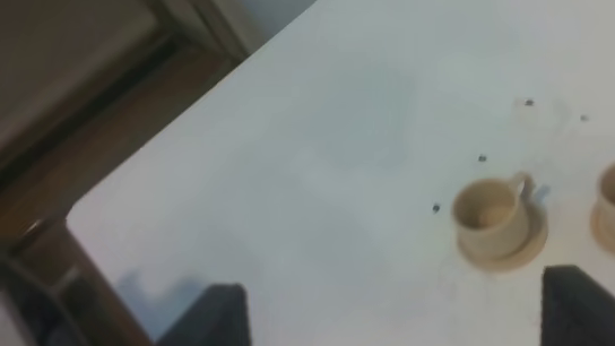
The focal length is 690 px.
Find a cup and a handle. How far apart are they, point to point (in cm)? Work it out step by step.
Cup: at (491, 218), depth ≈ 55.5 cm
Handle: at (521, 179), depth ≈ 54.9 cm
Gap across the image ≈ 4.0 cm
Depth gap = 55.5 - 54.9 = 0.6 cm
Total distance = √(gap across the image² + depth gap²) = √(4.0² + 0.6²) = 4.0 cm
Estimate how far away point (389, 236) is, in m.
0.60
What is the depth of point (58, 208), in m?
2.11
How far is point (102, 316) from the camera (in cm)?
168.6
